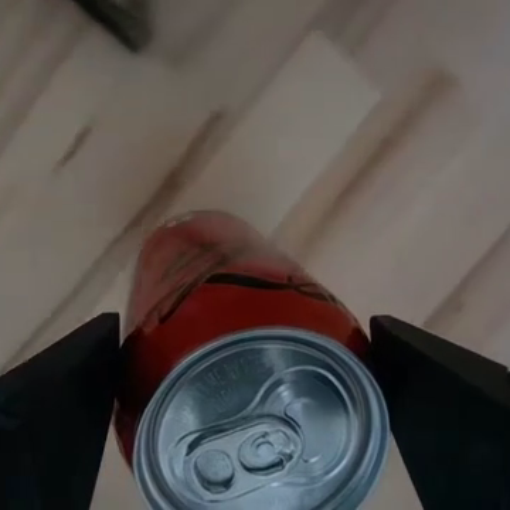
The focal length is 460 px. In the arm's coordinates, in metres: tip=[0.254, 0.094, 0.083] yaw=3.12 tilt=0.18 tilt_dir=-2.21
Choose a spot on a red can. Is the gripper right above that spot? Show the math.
Red can: pixel (220, 285)
Going straight down, the gripper lands at: (254, 339)
Gap right in the picture: about -0.009 m
Gap up in the picture: about 0.017 m
Picture right, in the arm's axes = (cos(yaw), sin(yaw)) = (cos(3.12), sin(3.12)) = (-1.000, 0.022)
Picture up, in the arm's axes = (-sin(yaw), cos(yaw)) = (-0.022, -1.000)
Move = gap right * picture right + gap up * picture up = -0.009 * (-1.000, 0.022) + 0.017 * (-0.022, -1.000) = (0.009, -0.017) m
New position = tip + move = (0.254, 0.094) + (0.009, -0.017) = (0.263, 0.077) m
Distance to move = sqrt(0.009^2 + (-0.017)^2) = 0.019 m
Lined up (within 0.02 m)? 0.019 < 0.02, so yes
